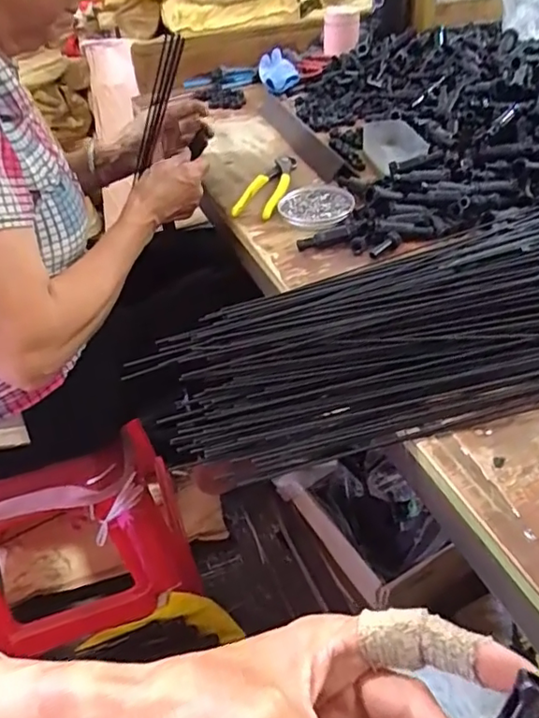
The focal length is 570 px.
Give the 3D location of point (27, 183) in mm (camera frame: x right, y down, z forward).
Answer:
(-248, -180, 583)

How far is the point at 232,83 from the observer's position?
105.4 cm

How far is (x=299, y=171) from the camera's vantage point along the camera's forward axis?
2.536 ft

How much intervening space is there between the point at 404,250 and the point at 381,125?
29.3 cm

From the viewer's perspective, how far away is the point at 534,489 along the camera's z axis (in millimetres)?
385

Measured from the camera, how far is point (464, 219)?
24.56 inches

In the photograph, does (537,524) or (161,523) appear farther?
(161,523)

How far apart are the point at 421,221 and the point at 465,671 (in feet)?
1.629

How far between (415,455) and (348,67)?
0.790 meters

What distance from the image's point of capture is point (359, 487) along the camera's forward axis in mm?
1031

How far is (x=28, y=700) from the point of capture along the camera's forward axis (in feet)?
0.839

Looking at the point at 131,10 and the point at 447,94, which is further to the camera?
the point at 131,10

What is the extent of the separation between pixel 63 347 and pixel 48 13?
13.81 inches

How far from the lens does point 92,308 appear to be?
23.87 inches

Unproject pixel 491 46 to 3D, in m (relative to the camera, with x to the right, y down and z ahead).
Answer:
(0.336, -0.473, 0.860)

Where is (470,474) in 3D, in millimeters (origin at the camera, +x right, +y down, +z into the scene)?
(140, 81, 396)

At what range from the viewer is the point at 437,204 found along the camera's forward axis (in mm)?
642

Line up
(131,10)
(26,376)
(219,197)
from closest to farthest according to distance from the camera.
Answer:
(26,376) → (219,197) → (131,10)

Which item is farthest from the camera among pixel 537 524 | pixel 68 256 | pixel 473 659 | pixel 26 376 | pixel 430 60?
pixel 430 60

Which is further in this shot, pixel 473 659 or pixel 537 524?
pixel 537 524

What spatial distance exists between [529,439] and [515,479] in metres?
0.040

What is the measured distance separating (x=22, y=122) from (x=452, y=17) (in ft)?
3.085

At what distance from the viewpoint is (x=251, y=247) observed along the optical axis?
653 mm
